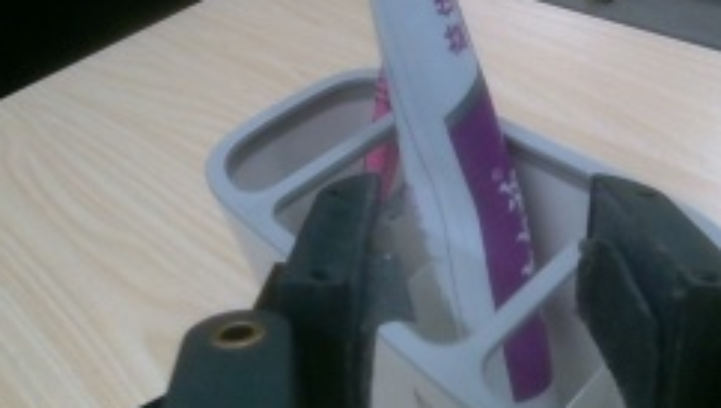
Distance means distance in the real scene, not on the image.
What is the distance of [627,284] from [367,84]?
151 millimetres

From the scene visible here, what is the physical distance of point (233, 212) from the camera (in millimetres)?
186

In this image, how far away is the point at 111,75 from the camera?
1.604ft

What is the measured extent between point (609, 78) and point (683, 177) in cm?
9.8

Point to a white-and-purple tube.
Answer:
(451, 108)

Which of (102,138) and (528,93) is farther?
(102,138)

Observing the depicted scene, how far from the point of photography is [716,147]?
0.33 meters

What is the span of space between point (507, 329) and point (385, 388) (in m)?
0.04

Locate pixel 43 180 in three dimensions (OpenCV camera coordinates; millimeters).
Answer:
(-189, -15, 409)

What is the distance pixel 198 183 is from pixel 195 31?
0.19 m

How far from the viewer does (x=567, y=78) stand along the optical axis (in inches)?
15.69

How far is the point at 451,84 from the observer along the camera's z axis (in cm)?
17.1

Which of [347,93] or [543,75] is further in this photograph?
[543,75]

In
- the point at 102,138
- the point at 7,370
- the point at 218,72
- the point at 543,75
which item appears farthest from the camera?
the point at 218,72

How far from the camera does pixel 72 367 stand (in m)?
0.30

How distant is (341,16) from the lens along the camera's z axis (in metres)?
0.50

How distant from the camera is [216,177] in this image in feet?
0.65

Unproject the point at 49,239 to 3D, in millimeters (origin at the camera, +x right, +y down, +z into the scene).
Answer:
(-166, 19, 367)
